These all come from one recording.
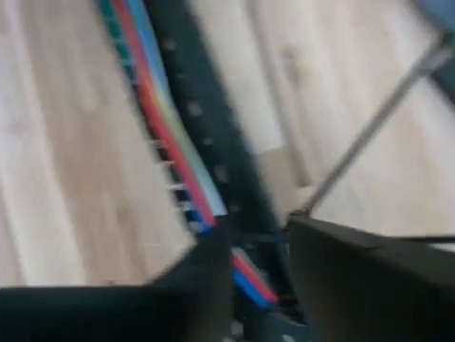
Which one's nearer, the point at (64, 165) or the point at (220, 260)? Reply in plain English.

The nearer one is the point at (220, 260).

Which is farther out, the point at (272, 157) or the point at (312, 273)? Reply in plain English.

It would be the point at (272, 157).

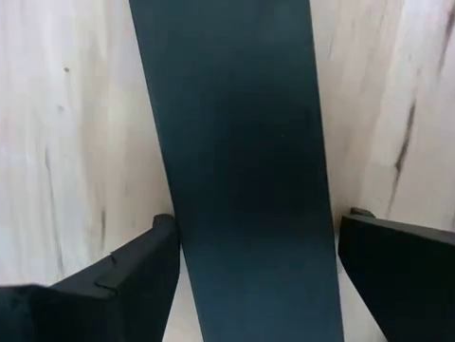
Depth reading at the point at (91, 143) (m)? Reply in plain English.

It's 0.098 m away.

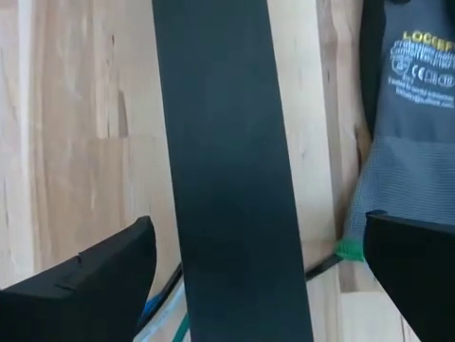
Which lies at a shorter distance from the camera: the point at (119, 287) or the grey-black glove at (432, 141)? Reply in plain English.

That would be the point at (119, 287).

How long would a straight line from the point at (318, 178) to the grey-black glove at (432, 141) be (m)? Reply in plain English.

Around 0.064 m, point to point.

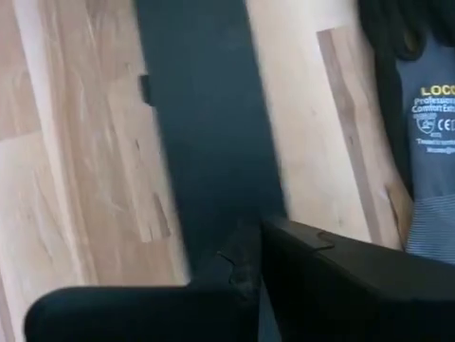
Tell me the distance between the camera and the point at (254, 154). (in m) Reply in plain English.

0.184 m.

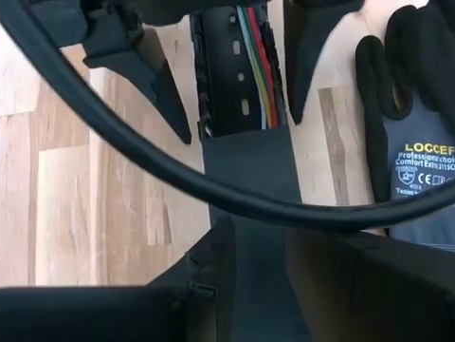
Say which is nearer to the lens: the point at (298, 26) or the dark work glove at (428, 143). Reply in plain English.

The closer one is the point at (298, 26).

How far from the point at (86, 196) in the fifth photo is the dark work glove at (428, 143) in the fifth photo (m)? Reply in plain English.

Best guess: 0.240 m.

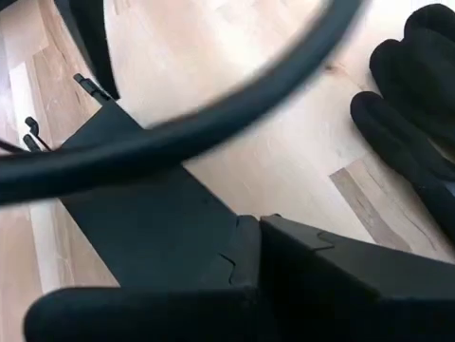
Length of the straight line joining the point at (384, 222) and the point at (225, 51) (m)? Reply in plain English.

Close to 0.139 m.

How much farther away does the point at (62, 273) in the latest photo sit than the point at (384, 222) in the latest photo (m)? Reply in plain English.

Around 0.034 m, I think.

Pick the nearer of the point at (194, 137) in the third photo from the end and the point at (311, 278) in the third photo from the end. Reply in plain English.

the point at (311, 278) in the third photo from the end

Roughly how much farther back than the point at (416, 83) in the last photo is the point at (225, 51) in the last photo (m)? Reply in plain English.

Something like 0.058 m.

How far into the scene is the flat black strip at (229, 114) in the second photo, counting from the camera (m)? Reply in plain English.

Estimated at 0.091 m.

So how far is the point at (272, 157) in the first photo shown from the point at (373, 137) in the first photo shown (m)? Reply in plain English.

Around 0.069 m, point to point.

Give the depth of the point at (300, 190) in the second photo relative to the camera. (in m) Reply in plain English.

Looks like 0.095 m.

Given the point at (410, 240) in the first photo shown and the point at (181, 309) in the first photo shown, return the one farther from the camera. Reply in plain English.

I'd go with the point at (410, 240) in the first photo shown.

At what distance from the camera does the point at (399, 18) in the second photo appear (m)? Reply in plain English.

About 0.088 m.

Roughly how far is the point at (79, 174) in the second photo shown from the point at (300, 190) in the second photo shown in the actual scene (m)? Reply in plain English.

The distance is about 0.071 m.

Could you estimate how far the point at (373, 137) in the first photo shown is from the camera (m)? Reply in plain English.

About 0.205 m.

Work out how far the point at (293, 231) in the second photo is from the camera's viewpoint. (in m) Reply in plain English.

Around 0.098 m.

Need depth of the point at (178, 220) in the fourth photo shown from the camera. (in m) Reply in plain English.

I'd estimate 0.184 m.

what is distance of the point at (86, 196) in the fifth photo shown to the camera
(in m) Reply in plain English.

About 0.231 m.

